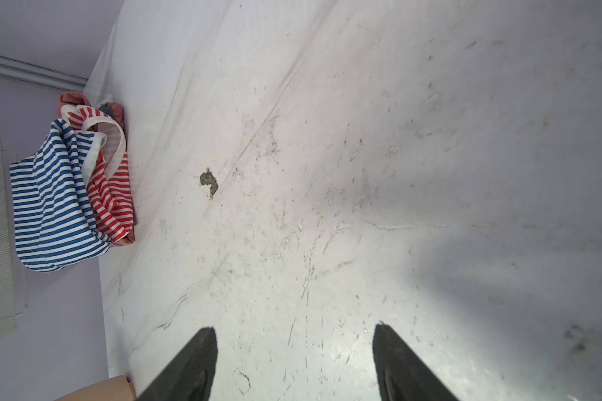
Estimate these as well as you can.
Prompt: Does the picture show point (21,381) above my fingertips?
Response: No.

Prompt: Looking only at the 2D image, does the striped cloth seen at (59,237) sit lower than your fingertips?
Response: No.

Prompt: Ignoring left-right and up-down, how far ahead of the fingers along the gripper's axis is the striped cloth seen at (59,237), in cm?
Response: Looks like 22 centimeters.

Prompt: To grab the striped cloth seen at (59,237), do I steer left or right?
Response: I'm going with left.

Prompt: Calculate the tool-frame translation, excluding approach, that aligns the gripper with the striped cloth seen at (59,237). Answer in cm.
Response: Shift 32 centimeters to the left and 10 centimeters down.

